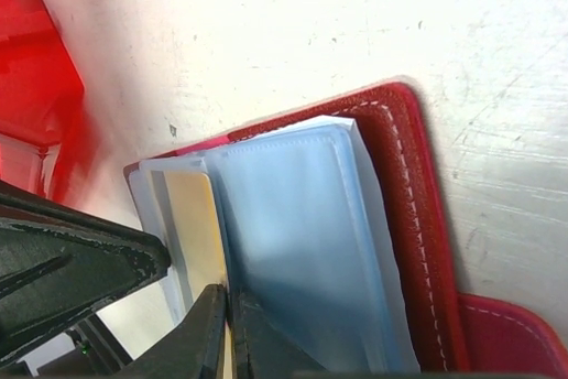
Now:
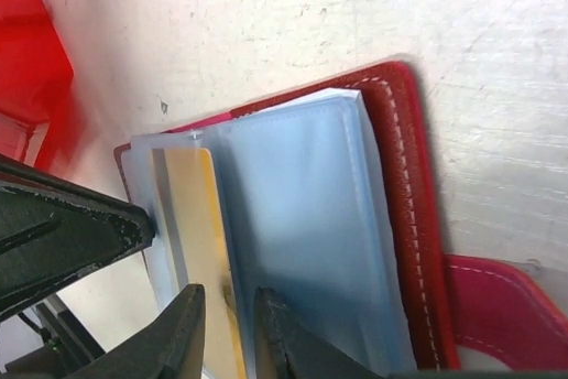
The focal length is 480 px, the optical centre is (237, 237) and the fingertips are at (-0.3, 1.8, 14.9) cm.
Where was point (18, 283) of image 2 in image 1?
[32, 318]
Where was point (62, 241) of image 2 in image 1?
[74, 275]
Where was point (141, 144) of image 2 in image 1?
[146, 166]
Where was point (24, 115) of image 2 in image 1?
[35, 138]
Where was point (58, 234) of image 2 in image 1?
[70, 268]
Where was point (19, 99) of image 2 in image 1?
[29, 121]
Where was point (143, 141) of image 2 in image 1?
[148, 163]
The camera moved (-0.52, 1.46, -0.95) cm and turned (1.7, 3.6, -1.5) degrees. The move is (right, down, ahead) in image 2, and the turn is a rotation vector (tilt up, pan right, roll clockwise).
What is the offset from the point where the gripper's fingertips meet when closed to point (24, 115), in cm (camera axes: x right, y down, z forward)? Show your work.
Match in image 1: (35, 138)
Lens distortion: small
With the camera's turn undone = (35, 138) rotated by (-1.7, -3.6, 1.5) degrees = (2, 144)
Shift in y = 144 − 115 = 29 px
Pixels from centre = 144 − 237 = -93 px
Depth = (focal length × move down − pixels from centre × move ahead) ÷ shift = (480 × 1.46 − (-93) × (-0.95)) ÷ 29 = (700.8 − 88.35) ÷ 29 = 612.45 ÷ 29 = 21.1 cm
Right of the camera = (x − centre x) × depth ÷ focal length = (24 − 237) × 21.1 ÷ 480 = -9.4 cm
Down from the camera = (y − centre y) × depth ÷ focal length = (115 − 237) × 21.1 ÷ 480 = -5.4 cm
From the fingertips = (right, down, depth) − fingertips = (-9.4, -5.4, 21.1) − (-0.3, 1.8, 14.9) = (-9.1, -7.2, 6.2) cm
Would closing now pinch that exact spot? no
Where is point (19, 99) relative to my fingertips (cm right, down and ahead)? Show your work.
Match in image 1: (29, 121)
Lens distortion: small
With the camera's turn undone = (29, 121) rotated by (-1.7, -3.6, 1.5) degrees = (-3, 127)
Shift in y = 127 − 99 = 28 px
Pixels from centre = 127 − 237 = -110 px
Depth = (focal length × move down − pixels from centre × move ahead) ÷ shift = (480 × 1.46 − (-110) × (-0.95)) ÷ 28 = (700.8 − 104.5) ÷ 28 = 596.3 ÷ 28 = 21.3 cm
Right of the camera = (x − centre x) × depth ÷ focal length = (19 − 237) × 21.3 ÷ 480 = -9.7 cm
Down from the camera = (y − centre y) × depth ÷ focal length = (99 − 237) × 21.3 ÷ 480 = -6.1 cm
From the fingertips = (right, down, depth) − fingertips = (-9.7, -6.1, 21.3) − (-0.3, 1.8, 14.9) = (-9.4, -7.9, 6.4) cm
Would closing now pinch that exact spot? no
